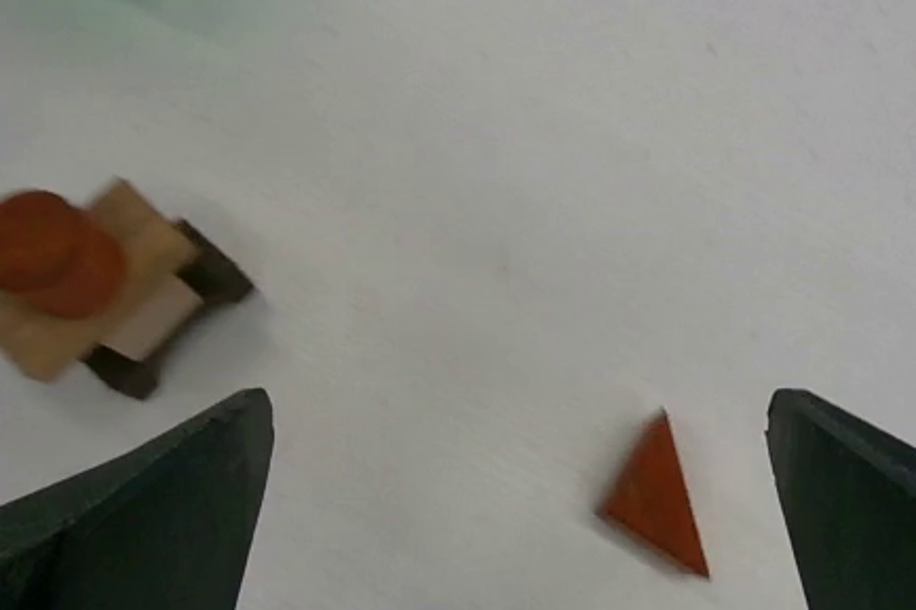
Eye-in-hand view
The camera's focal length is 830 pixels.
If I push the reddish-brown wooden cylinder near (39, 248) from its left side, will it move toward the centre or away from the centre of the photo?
toward the centre
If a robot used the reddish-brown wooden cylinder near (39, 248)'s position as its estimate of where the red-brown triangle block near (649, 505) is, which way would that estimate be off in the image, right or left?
left
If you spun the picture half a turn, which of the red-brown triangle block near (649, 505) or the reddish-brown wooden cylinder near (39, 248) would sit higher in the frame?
the red-brown triangle block
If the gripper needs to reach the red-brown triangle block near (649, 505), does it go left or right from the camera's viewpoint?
right
